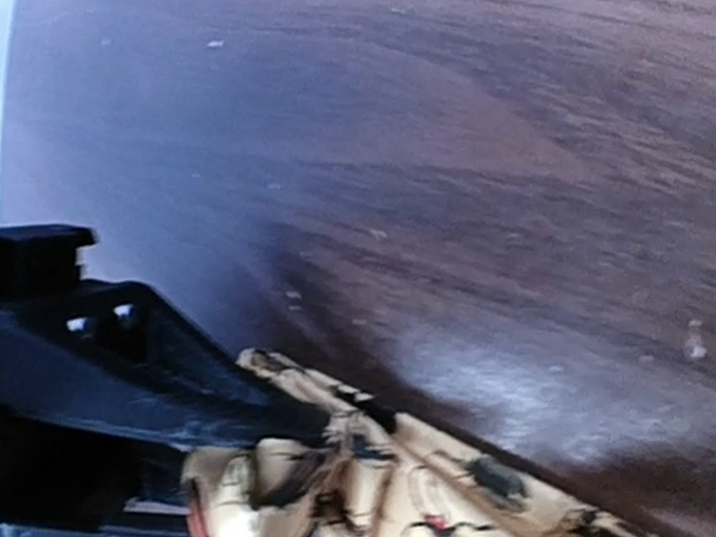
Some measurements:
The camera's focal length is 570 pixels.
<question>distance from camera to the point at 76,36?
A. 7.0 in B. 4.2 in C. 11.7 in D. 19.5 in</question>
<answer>C</answer>
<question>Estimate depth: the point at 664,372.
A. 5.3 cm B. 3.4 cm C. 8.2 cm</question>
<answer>C</answer>
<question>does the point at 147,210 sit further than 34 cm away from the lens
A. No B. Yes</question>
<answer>A</answer>
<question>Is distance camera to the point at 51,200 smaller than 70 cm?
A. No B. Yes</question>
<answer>B</answer>
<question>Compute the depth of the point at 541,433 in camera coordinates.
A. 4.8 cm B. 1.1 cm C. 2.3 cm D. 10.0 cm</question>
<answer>D</answer>
